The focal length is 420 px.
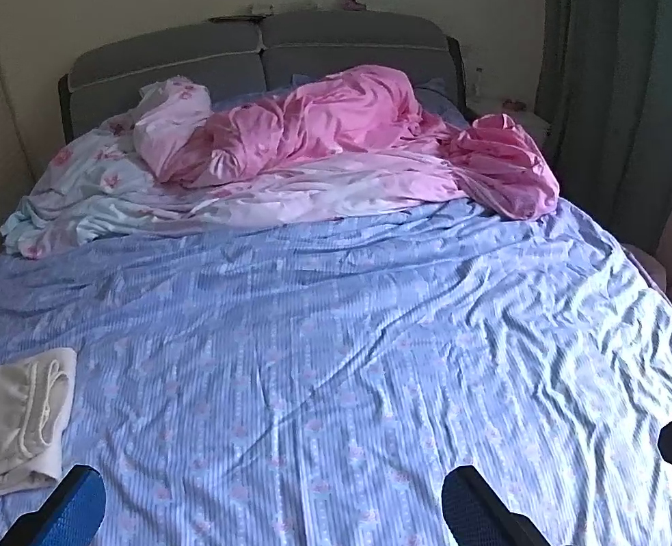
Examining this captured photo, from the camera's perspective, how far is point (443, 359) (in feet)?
2.05

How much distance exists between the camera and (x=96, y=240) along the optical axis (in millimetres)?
859

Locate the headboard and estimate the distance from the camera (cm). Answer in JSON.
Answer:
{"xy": [265, 52], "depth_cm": 167.2}

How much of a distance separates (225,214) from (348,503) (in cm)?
60.4

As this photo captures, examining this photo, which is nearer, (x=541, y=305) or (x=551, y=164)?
(x=541, y=305)

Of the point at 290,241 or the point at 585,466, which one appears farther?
the point at 290,241

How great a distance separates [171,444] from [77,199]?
2.614ft

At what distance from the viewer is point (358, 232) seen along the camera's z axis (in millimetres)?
848

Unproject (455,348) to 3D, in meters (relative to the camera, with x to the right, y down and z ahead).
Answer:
(0.192, 0.114, 0.644)

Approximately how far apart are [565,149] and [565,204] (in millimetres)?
1213

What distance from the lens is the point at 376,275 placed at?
75.3cm

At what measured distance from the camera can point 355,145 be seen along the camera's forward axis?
1.04 metres

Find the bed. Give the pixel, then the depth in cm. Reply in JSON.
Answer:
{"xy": [313, 434], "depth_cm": 51.7}

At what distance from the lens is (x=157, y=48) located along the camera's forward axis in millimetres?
1566

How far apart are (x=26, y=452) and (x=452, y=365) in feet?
2.06

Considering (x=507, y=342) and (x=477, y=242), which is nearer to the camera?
(x=507, y=342)

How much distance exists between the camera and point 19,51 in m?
1.48

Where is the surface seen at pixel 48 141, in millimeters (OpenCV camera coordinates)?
(-1496, -801, 1816)

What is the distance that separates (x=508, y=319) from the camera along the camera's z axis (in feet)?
2.29

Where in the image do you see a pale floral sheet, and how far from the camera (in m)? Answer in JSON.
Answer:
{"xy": [87, 188], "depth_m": 0.977}
